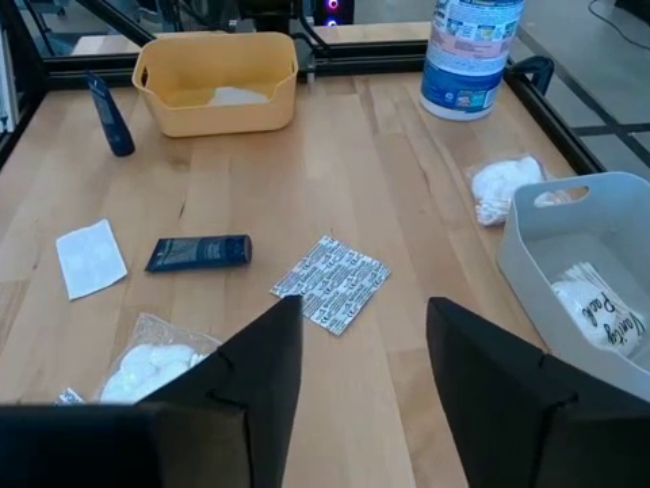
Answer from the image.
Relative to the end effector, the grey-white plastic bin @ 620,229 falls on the right.
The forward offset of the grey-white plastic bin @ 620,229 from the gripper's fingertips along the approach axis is 323 mm.
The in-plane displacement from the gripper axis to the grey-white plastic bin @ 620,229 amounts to 285 mm to the right and 88 mm down.
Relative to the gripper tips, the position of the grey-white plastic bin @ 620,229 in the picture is higher.
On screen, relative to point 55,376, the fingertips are higher.
